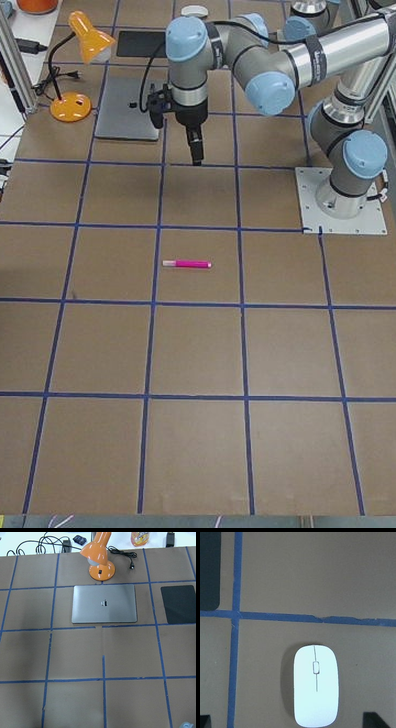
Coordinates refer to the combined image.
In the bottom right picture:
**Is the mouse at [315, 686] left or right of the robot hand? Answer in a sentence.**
For the mouse at [315, 686], it's right.

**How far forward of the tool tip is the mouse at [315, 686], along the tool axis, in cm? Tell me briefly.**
Around 16.4 centimeters forward.

